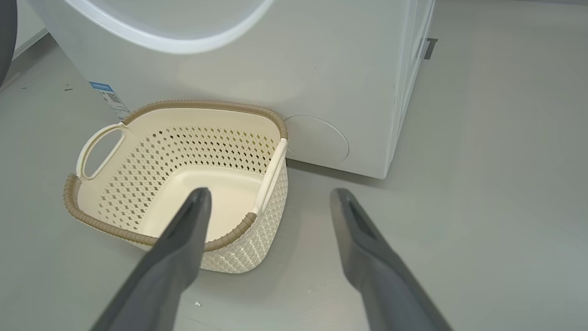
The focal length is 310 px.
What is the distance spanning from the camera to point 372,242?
0.09 metres

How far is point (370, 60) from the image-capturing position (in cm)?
32.0

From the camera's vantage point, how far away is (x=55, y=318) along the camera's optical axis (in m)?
0.38

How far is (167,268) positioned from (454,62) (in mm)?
680

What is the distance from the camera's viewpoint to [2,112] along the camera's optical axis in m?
0.81

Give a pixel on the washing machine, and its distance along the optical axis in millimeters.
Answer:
(246, 70), 383 millimeters

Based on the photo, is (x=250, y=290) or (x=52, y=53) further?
(x=52, y=53)

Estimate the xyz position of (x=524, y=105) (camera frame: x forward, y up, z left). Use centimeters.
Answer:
(52.4, 9.4, -36.2)

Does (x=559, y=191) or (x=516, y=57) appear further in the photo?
(x=516, y=57)

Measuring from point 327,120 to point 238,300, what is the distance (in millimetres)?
255

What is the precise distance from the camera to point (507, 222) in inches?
15.67

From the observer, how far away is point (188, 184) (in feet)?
1.69

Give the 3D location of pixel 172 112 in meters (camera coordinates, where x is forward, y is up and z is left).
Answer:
(0.461, 0.083, 0.187)

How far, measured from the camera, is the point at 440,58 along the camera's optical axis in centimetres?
63.2

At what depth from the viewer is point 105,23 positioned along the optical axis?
421 millimetres

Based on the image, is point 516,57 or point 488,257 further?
point 516,57

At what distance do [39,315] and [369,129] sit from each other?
532 millimetres

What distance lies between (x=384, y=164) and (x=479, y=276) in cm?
17.0
